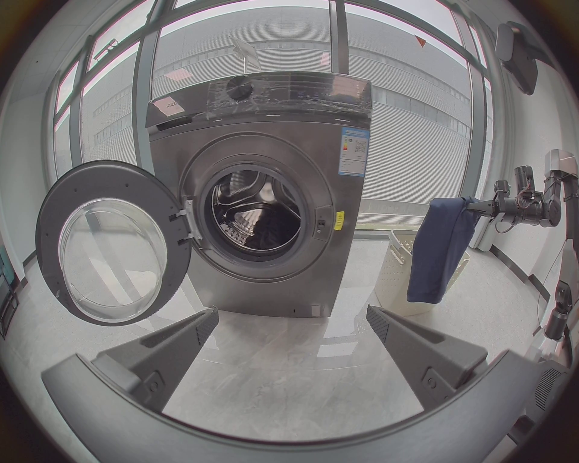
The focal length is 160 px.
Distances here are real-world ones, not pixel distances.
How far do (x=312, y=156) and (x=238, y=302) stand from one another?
0.59m

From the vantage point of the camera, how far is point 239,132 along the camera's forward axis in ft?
1.02

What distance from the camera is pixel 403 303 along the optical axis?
0.55 meters

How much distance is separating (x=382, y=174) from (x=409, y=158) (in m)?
0.29

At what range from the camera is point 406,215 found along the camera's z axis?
4.092 feet

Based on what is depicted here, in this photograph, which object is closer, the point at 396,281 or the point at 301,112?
the point at 301,112

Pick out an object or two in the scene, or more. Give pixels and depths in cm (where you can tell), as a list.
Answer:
- basket [392, 241]: 59.9 cm
- drum [256, 214]
- open door [111, 241]

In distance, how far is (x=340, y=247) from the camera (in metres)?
0.45

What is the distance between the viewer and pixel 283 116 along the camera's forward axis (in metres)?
0.29

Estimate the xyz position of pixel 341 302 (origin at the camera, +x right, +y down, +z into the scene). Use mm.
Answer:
(258, 355, 712)

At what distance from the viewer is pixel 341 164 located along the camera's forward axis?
1.109 ft

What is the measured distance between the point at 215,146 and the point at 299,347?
719mm

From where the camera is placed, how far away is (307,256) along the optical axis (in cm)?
47.2

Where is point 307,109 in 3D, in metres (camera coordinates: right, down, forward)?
(0.038, -0.257, 0.279)

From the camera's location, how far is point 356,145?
31.5 centimetres

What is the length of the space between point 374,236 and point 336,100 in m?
1.21

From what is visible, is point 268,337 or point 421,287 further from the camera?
point 268,337

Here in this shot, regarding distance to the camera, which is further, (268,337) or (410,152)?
(410,152)
